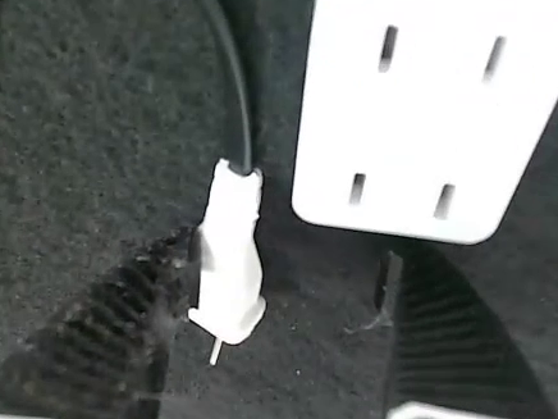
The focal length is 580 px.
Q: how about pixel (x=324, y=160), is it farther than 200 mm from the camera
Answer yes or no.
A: No.
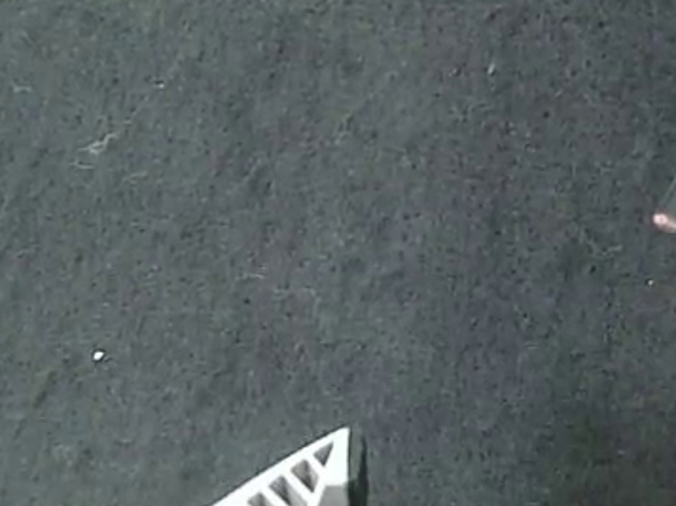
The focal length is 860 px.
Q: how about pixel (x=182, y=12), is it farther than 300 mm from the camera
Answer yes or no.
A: No.
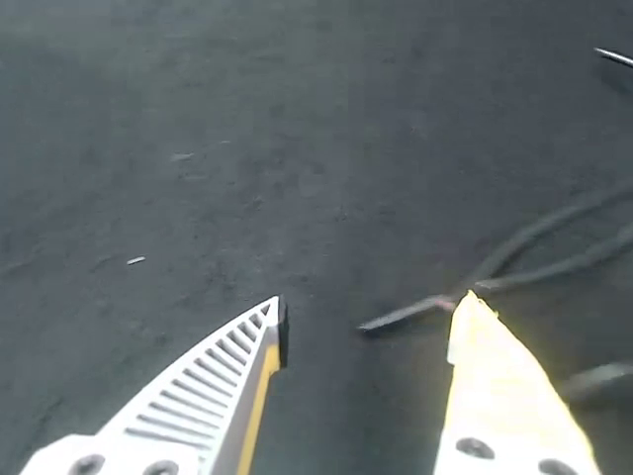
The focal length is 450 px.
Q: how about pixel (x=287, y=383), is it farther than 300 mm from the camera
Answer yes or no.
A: No.
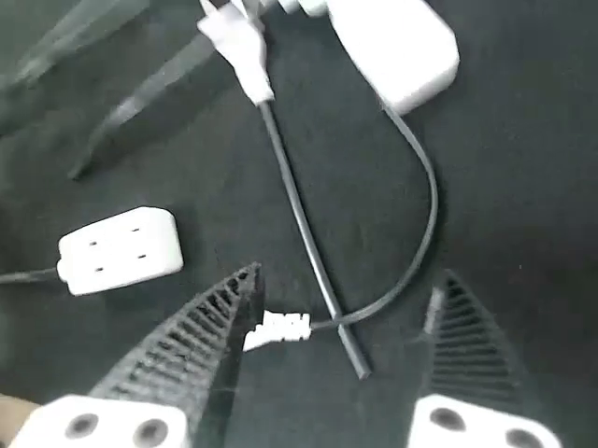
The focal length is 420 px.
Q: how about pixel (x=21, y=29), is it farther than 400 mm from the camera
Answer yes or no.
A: No.
